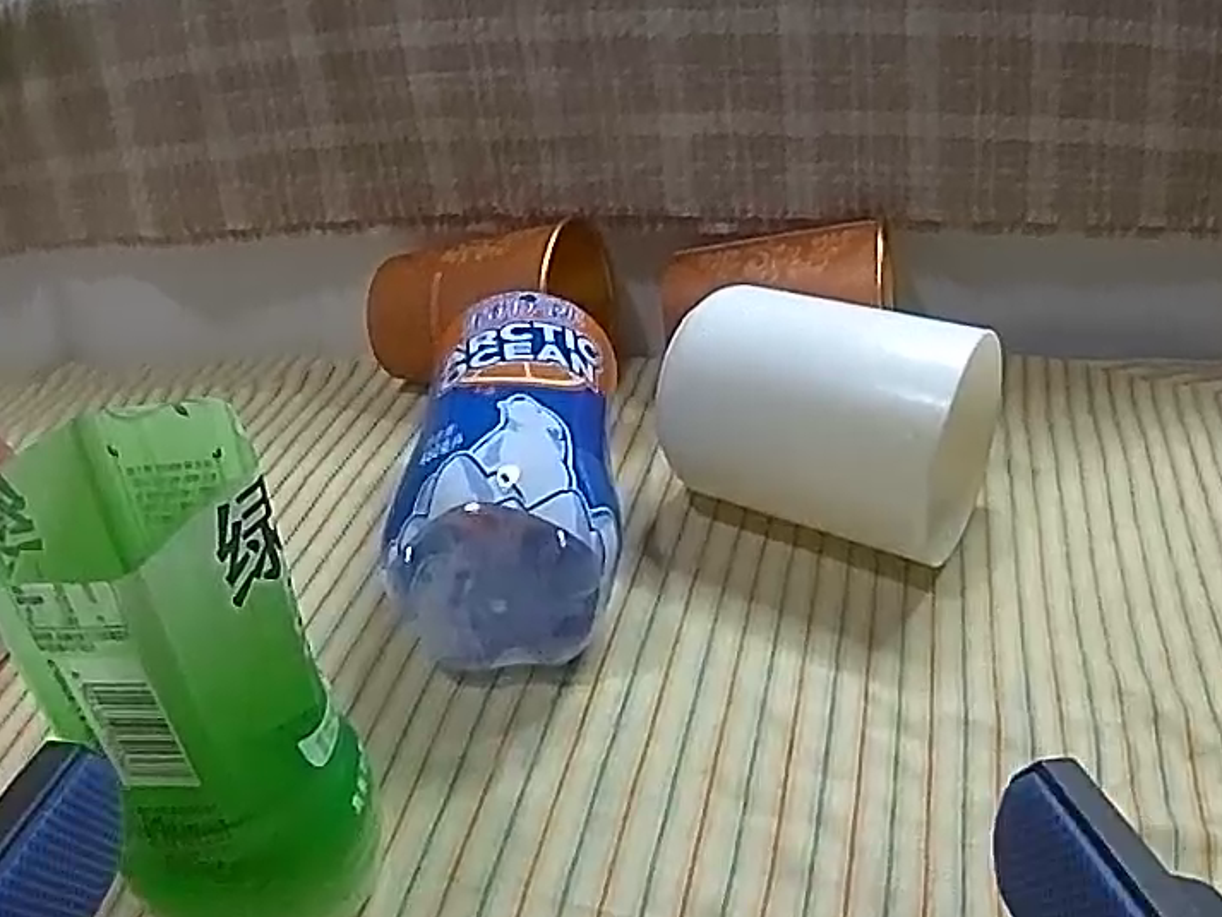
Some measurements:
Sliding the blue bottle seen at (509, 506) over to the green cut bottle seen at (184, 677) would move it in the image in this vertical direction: down.
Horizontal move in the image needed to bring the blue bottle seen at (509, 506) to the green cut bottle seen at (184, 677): left.
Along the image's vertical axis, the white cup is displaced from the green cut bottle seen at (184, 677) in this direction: up.
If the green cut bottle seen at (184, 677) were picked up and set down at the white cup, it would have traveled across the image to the right.
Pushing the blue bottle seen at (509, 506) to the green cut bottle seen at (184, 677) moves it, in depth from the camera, closer
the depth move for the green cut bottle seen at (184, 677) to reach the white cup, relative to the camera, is farther
